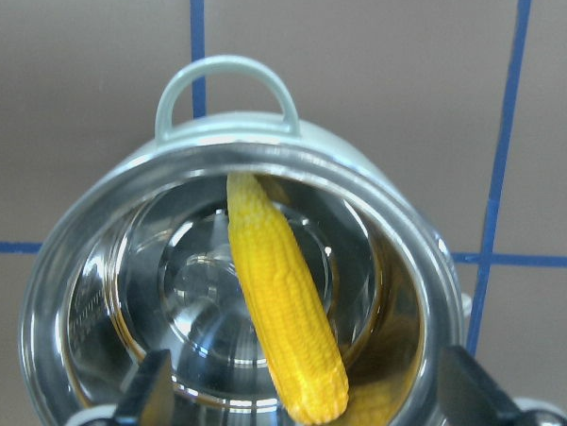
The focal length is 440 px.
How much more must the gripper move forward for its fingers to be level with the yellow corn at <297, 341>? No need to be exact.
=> The yellow corn at <297, 341>: 4 in.
